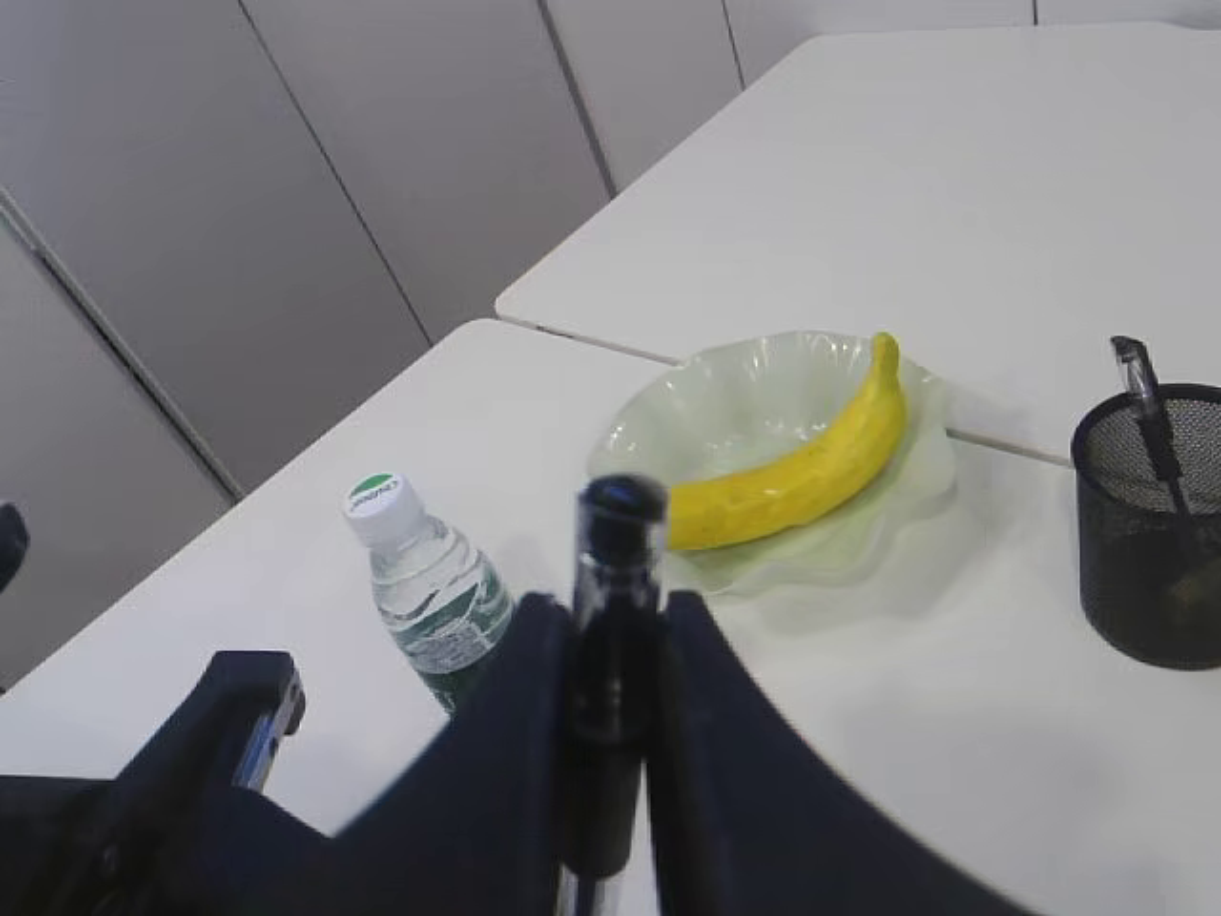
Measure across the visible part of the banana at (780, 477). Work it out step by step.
Real size ≈ 15.7 cm
Edges: (686, 548), (901, 387)
Size in pixels = √((901 - 686)² + (548 - 387)²) = 269 px
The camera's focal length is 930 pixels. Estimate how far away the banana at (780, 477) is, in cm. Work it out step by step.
Distance from the camera = focal length × real size / size in pixels = 930 × 15.7 / 269 = 54.3 cm
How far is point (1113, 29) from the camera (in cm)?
94.3
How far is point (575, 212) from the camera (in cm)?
166.9
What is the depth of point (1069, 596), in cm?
47.5
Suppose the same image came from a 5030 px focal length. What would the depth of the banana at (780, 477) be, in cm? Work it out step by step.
Distance from the camera = focal length × real size / size in pixels = 5030 × 15.7 / 269 = 293.6 cm
